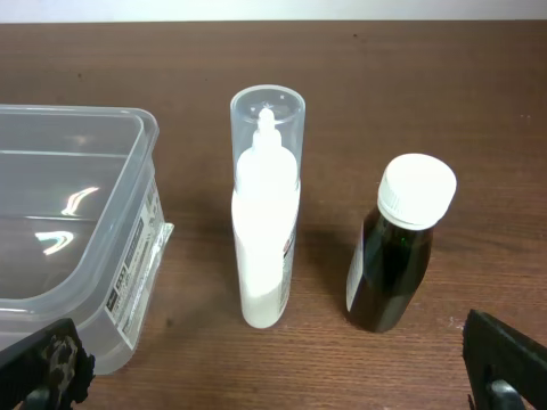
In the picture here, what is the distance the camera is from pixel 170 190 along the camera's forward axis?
310 mm

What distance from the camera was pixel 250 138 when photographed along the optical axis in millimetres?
148

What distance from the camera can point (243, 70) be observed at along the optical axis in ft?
1.50

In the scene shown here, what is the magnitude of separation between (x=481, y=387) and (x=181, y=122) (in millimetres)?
351

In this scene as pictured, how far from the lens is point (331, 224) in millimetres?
287

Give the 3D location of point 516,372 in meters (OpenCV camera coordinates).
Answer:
(0.046, 0.032, 0.071)

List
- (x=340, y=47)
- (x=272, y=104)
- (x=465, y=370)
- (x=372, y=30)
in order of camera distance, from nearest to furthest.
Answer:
(x=465, y=370), (x=272, y=104), (x=340, y=47), (x=372, y=30)

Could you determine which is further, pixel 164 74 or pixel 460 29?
pixel 460 29

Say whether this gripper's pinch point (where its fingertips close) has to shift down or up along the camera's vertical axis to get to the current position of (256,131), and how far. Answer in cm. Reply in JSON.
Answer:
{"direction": "up", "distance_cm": 6.3}

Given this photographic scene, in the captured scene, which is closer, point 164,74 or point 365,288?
point 365,288

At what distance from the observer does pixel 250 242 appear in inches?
6.60

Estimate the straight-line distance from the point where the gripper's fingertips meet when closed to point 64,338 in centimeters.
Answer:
4.5

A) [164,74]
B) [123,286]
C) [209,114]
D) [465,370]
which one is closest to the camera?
[465,370]

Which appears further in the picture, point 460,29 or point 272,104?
point 460,29

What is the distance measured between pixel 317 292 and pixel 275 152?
132mm

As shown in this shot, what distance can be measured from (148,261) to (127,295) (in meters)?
0.02

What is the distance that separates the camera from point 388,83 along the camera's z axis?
436mm

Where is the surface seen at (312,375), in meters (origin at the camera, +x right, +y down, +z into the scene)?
(0.022, 0.097, 0.211)

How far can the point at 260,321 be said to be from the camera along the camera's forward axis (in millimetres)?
223

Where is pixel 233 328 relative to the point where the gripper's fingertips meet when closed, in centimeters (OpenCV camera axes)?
(-2.1, 4.2, 13.4)

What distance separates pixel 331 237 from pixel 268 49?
12.65 inches

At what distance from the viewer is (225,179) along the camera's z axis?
32.1 cm

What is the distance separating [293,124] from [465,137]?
0.28 metres

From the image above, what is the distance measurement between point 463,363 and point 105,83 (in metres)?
0.46

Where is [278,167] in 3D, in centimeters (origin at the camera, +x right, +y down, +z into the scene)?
(0.2, -1.5, 14.7)

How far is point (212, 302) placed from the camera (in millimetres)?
241

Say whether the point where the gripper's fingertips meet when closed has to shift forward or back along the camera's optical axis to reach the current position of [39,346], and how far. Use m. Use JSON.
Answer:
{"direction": "back", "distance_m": 0.021}
